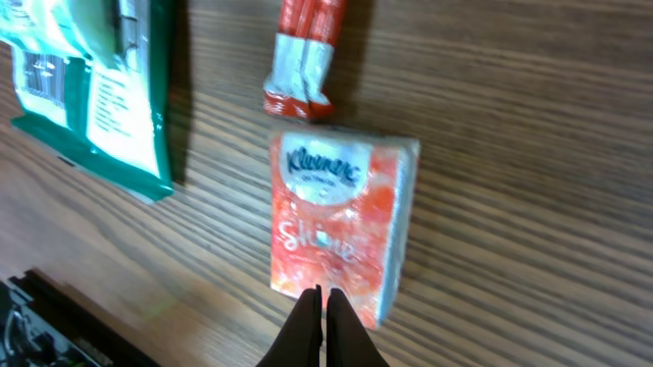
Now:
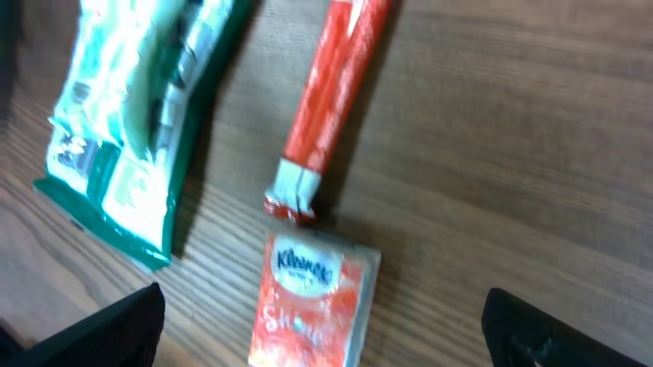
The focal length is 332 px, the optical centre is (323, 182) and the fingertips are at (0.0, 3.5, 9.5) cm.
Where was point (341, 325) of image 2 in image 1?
[376, 234]
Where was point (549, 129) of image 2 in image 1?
out of view
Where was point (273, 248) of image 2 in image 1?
[281, 150]
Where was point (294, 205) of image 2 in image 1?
[301, 94]
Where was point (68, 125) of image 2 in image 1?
[20, 41]
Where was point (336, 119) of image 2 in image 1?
out of view
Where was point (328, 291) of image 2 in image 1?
[355, 193]
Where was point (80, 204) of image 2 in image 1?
[65, 139]
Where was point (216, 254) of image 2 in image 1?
[222, 174]
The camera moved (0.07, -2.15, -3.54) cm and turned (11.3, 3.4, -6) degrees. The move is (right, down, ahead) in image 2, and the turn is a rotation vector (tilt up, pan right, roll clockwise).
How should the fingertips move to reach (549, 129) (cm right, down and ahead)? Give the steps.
Match in image 1: out of view, so can't triangulate
Depth ≈ 13.4 cm
Right of the camera ≈ 9.3 cm
Down from the camera ≈ -2.2 cm
From the fingertips = (right, down, depth) - fingertips = (9.3, -2.2, 13.4) - (0.0, 3.5, 9.5) = (9.3, -5.7, 3.9) cm
If I closed now, would that point be between the fingertips? no
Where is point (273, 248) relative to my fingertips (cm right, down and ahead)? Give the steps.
Match in image 1: (281, 150)
Lens distortion: small
Without the rotation = (281, 150) rotated by (-11.3, -3.4, 6) degrees = (261, 210)
Parallax in y = 210 - 248 = -38 px
Pixels from centre = 210 - 182 = 28 px
Depth = (focal length × move down - pixels from centre × move ahead) / parallax = (332 × (-2.15) - 28 × (-3.54)) / (-38) = (-713.8 - (-99.12)) / (-38) = -614.68 / (-38) = 16.2 cm
Right of the camera = (x - centre x) × depth / focal length = (273 - 323) × 16.2 / 332 = -2.4 cm
Down from the camera = (y - centre y) × depth / focal length = (248 - 182) × 16.2 / 332 = 3.2 cm
From the fingertips = (right, down, depth) - fingertips = (-2.4, 3.2, 16.2) - (0.0, 3.5, 9.5) = (-2.4, -0.3, 6.7) cm
If I closed now, would that point be between the fingertips? no
